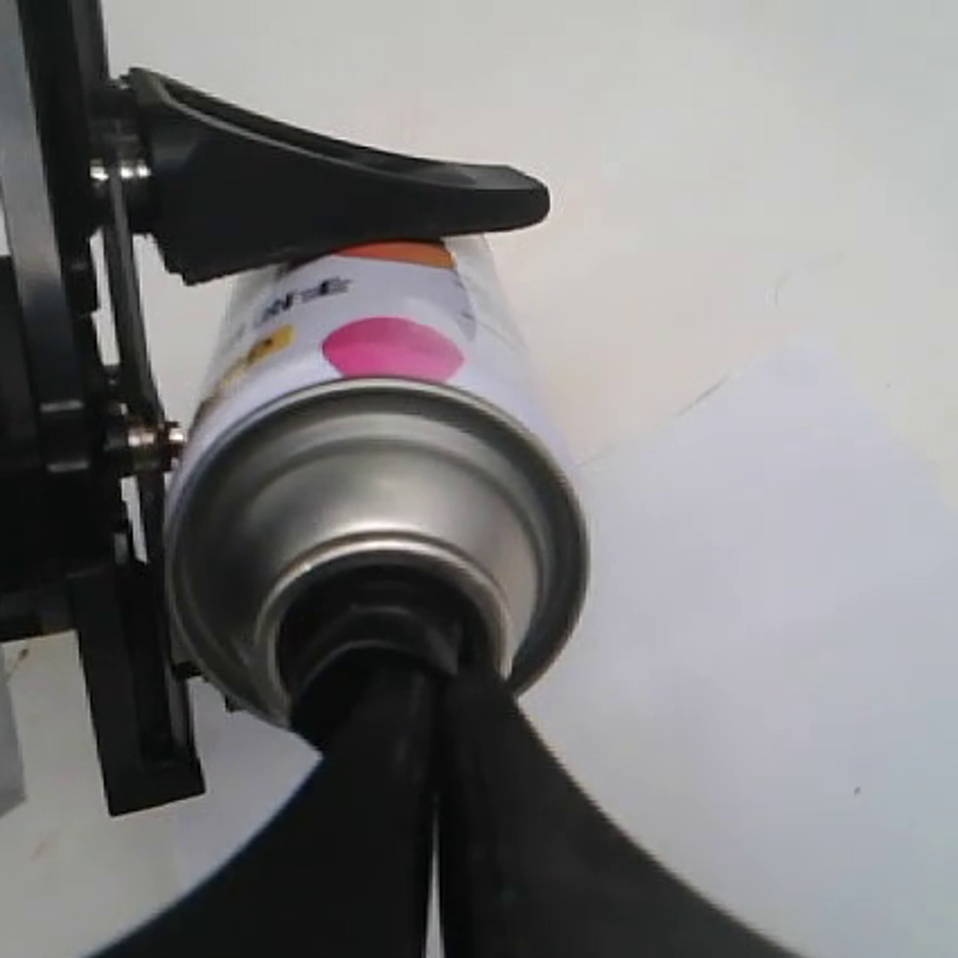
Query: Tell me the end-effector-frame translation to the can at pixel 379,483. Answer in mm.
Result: 6 to the left, 28 up and 28 forward
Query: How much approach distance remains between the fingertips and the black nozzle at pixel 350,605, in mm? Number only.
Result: 16
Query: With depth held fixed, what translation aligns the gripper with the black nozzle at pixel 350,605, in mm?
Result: 9 to the left and 17 up
